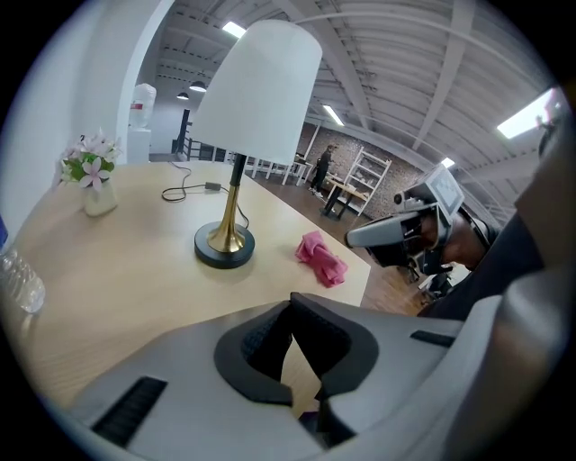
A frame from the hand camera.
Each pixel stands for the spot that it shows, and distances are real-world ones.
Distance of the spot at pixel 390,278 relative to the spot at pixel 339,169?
3.9m
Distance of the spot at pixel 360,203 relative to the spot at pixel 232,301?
4.8m
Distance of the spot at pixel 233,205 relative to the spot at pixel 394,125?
4.7m
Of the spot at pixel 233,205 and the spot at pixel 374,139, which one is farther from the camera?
the spot at pixel 374,139
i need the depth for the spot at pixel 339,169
4.4m
